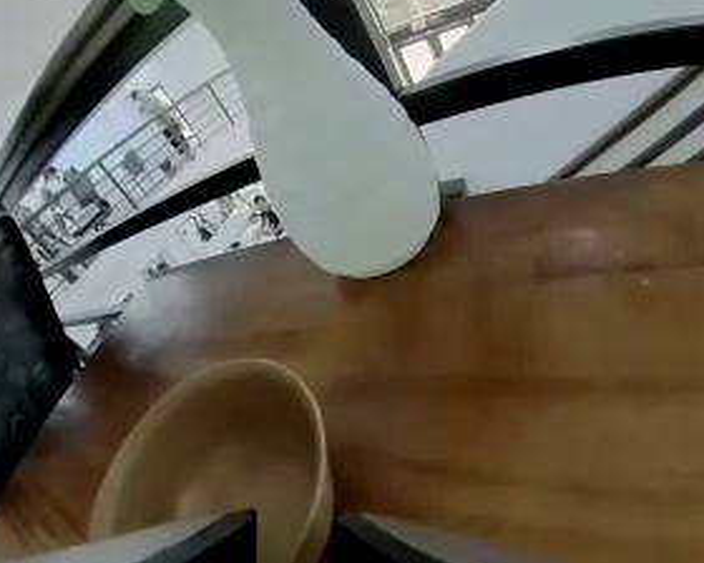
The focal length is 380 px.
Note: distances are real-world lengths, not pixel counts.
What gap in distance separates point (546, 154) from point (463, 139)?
38.5 cm

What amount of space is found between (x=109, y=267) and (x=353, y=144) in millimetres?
5168

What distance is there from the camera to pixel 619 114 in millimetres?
1405

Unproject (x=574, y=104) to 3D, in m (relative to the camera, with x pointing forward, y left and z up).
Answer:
(1.469, -0.937, 0.749)

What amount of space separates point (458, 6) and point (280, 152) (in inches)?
286.10

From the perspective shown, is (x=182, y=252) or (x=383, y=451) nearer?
(x=383, y=451)

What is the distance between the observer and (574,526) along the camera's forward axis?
10.8 centimetres

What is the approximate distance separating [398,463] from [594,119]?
5.993ft

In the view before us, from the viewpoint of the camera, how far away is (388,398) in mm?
181

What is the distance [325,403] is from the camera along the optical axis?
196mm

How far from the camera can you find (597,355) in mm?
151

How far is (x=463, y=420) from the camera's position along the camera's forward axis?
0.512ft

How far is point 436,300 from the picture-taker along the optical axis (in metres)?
0.216

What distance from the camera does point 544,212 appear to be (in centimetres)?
23.0

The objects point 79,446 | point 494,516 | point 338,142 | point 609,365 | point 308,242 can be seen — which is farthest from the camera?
point 79,446

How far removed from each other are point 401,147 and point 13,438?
0.667 meters

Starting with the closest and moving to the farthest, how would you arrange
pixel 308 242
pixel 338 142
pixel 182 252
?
1. pixel 338 142
2. pixel 308 242
3. pixel 182 252

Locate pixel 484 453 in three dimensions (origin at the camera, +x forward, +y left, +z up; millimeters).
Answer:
(142, -55, -68)

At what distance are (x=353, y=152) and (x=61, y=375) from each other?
794 mm

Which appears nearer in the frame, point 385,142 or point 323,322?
point 385,142

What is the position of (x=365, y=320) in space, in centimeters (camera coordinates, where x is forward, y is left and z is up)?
(23.0, -0.9, -2.3)

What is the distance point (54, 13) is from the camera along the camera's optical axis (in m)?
3.266

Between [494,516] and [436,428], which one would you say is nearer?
[494,516]
